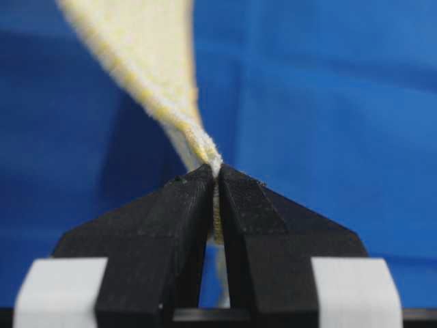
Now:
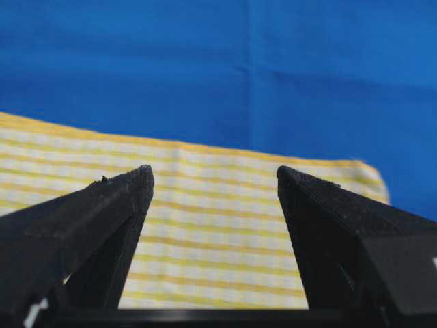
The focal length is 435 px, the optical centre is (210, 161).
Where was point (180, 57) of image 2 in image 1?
out of view
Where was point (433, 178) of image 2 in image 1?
[399, 47]
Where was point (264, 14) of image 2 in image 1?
out of view
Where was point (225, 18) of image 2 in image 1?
out of view
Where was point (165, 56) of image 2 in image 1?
out of view
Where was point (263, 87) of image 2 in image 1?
out of view
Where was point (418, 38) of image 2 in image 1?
out of view
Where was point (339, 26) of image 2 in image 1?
out of view
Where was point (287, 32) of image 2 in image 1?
out of view
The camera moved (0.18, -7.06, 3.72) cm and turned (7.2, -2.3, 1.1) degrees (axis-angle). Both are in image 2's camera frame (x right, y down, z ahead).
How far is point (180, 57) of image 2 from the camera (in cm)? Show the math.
In image 1: out of view, so can't triangulate
Depth by eye ≈ 39.5 cm
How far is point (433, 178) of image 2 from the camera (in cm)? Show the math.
In image 1: (399, 47)
Lens distortion: small
Without the rotation = (399, 47) rotated by (-7.2, 2.3, -1.1) degrees = (413, 99)
Shift in y = 99 - 178 = -79 px
Pixels from centre = 99 - 161 = -62 px
Depth = (focal length * move down - pixels from centre * move ahead) / shift = (435 * (-7.06) - (-62) * 3.72) / (-79) = (-3071.1 - (-230.64)) / (-79) = -2840.46 / (-79) = 36.0 cm
